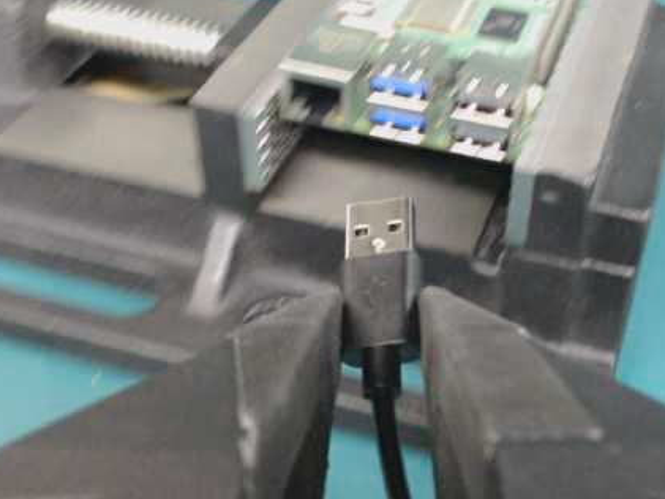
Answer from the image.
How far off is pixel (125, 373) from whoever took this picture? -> Estimated at 24.3 centimetres.
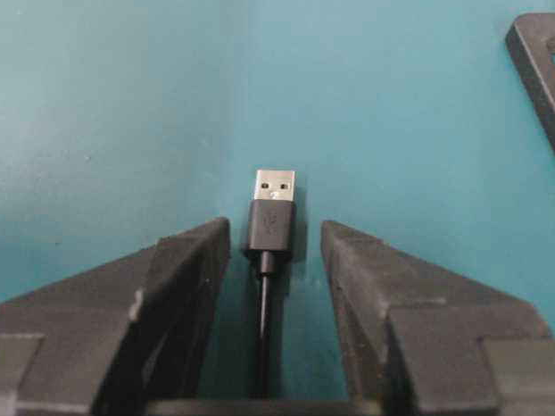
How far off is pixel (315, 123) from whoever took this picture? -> Estimated at 18.4 centimetres.
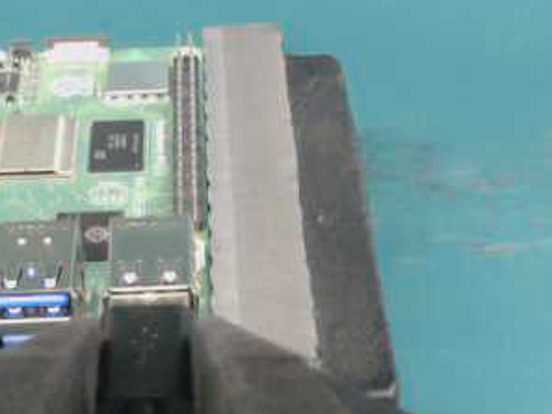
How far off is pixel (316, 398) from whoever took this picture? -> Estimated at 10.7 centimetres.
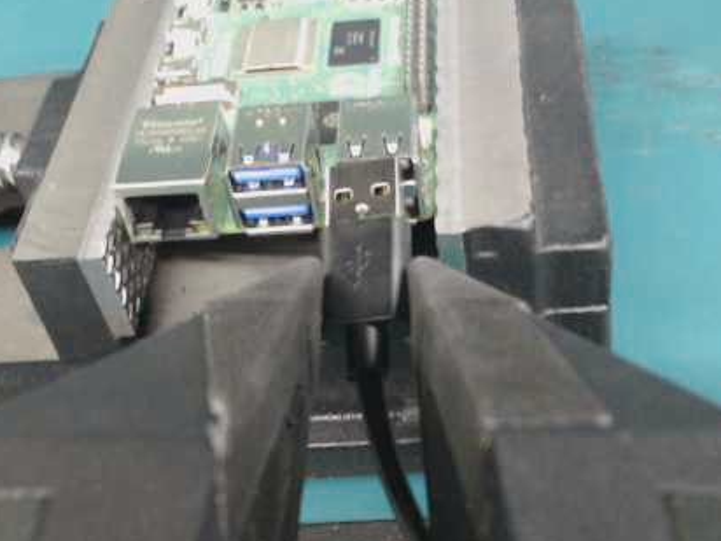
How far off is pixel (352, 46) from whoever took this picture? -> Estimated at 23.3 centimetres.
